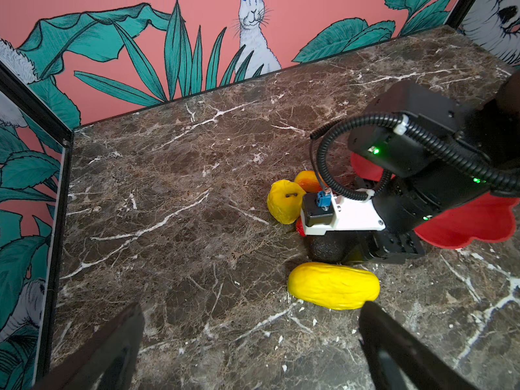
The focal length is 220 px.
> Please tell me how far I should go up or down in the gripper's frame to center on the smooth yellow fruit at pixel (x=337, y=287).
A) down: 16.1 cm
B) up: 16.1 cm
A)
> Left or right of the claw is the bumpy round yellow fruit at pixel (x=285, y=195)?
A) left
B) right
B)
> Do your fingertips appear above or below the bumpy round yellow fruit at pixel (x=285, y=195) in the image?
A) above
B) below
B)
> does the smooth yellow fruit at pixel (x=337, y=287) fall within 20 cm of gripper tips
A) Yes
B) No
B)
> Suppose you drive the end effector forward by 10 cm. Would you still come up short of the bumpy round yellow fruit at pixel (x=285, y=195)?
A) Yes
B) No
A)
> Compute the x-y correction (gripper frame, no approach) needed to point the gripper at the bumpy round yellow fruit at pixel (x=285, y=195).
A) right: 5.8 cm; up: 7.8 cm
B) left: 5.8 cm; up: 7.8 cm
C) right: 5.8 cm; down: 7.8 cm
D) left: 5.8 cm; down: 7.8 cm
C)
